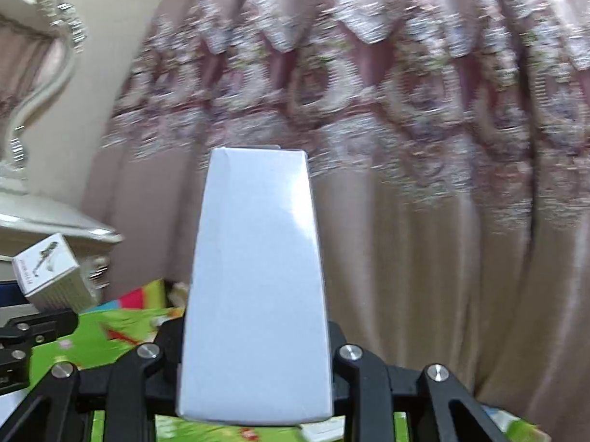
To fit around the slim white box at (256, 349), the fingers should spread 4 centimetres.
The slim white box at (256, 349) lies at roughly 7 centimetres from the camera.
